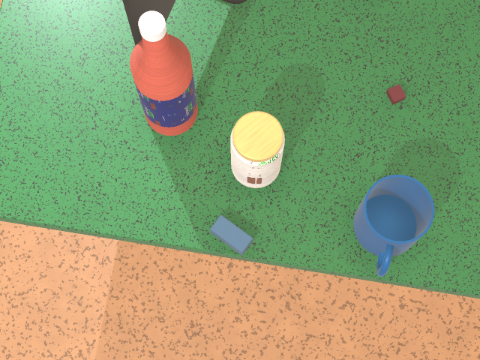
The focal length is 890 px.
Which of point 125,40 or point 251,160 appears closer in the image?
point 251,160

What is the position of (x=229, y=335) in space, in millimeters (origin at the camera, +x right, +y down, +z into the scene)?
(-24, 339, 1938)

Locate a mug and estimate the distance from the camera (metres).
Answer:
[393, 217], 1.237 metres

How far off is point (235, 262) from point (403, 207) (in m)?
0.788

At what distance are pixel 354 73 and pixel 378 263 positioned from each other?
28.5 centimetres

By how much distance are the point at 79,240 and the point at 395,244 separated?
1024 mm

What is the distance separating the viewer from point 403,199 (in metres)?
1.237

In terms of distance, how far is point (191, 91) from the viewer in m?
1.161

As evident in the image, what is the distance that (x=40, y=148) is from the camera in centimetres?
126.4

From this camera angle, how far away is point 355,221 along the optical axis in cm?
122.1

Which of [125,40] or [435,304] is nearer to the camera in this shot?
[125,40]

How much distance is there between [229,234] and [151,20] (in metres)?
0.344

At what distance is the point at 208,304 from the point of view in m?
1.954

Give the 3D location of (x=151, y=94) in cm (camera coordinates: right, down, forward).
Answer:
(-11.0, -10.7, 110.6)

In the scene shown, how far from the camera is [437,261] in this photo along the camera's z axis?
1.226 metres

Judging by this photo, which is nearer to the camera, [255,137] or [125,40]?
[255,137]

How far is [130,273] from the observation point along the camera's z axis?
197.1 cm

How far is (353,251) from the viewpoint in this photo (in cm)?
122.9
